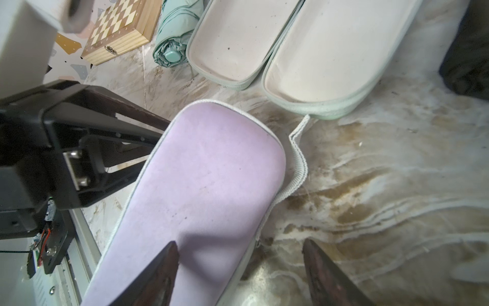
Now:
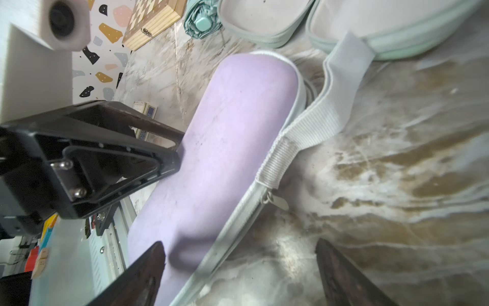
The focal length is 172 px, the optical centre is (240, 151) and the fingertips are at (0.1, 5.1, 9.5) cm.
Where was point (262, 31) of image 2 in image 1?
[226, 75]
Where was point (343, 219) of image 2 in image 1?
[292, 242]
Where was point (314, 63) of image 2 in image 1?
[269, 108]
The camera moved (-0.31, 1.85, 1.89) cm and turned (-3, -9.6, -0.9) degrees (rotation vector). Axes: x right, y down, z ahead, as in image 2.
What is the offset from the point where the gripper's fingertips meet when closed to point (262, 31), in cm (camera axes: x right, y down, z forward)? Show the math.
Same point in image 1: (226, 75)
Lens distortion: small, but non-square pixels can throw off triangulation
Depth ≈ 15.4 cm
Right of the camera ≈ 1.9 cm
Down from the camera ≈ -10.1 cm
Offset = (right, down, depth) − fingertips = (1.9, -10.1, 15.4) − (0.1, 5.1, 9.5) = (1.8, -15.2, 5.9) cm
Would the fingertips close on that exact spot? no
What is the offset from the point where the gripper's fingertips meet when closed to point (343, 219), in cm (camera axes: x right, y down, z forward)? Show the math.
Same point in image 1: (292, 242)
Lens distortion: small
With the camera's turn undone = (292, 242) rotated by (3, 9.6, 0.9) degrees = (322, 237)
Disparity in x = 322 − 343 = -21 px
Pixels from centre = 322 − 240 = 82 px
Depth = (focal length × move right − pixels from centre × move ahead) ÷ disparity = (172 × (-0.31) − 82 × 1.89) ÷ (-21) = (-53.32 − 154.98) ÷ (-21) = -208.3 ÷ (-21) = 9.9 cm
Right of the camera ≈ 6.0 cm
Down from the camera ≈ 3.6 cm
Offset = (right, down, depth) − fingertips = (6.0, 3.6, 9.9) − (0.1, 5.1, 9.5) = (5.9, -1.5, 0.4) cm
Would the fingertips close on that exact spot? no
